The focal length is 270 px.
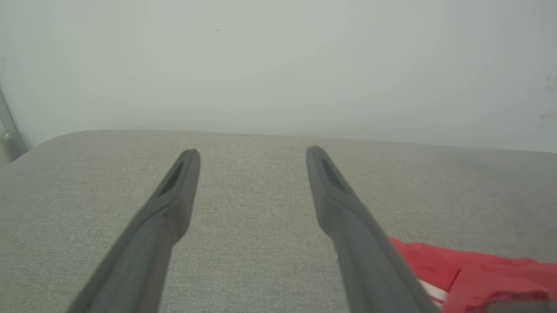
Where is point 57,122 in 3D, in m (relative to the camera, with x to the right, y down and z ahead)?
(-0.585, -0.088, 0.673)

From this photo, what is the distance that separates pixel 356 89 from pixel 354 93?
11 mm

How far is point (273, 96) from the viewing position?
644 millimetres

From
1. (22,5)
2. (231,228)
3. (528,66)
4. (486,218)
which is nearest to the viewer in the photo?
(231,228)

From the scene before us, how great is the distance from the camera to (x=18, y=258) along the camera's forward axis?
9.67 inches

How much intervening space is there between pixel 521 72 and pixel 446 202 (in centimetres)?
52.9

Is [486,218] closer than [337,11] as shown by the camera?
Yes

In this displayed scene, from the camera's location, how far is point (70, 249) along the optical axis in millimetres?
258

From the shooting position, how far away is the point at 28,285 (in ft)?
0.74

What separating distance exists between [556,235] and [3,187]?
0.70 meters

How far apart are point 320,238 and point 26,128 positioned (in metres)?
0.84

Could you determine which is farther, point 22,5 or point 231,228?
point 22,5

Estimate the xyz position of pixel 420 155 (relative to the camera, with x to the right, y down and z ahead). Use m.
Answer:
(0.240, -0.002, 0.468)

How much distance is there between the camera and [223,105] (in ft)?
2.15

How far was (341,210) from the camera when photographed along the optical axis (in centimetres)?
7.6

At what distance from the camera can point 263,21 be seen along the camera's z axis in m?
0.56

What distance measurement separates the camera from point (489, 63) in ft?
2.05

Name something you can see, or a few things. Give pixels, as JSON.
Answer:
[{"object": "garment", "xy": [487, 270]}]
